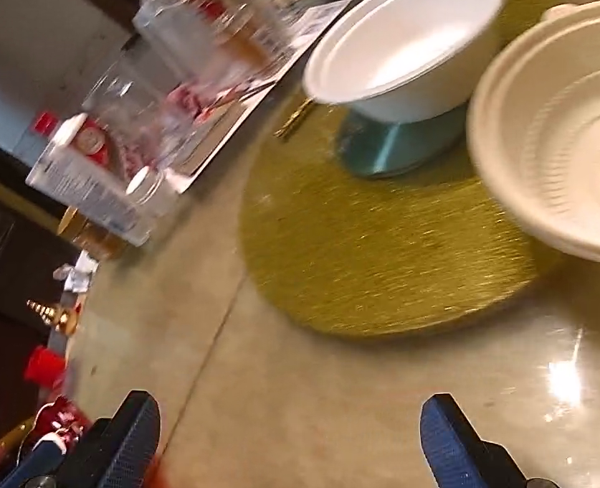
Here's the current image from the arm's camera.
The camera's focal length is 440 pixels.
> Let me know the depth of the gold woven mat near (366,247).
Estimated at 258 mm.
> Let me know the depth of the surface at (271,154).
Estimated at 396 mm.
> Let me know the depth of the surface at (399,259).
Estimated at 237 mm.
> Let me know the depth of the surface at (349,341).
Estimated at 254 mm.
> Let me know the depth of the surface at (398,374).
Estimated at 221 mm.
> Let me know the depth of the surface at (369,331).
Estimated at 225 mm.
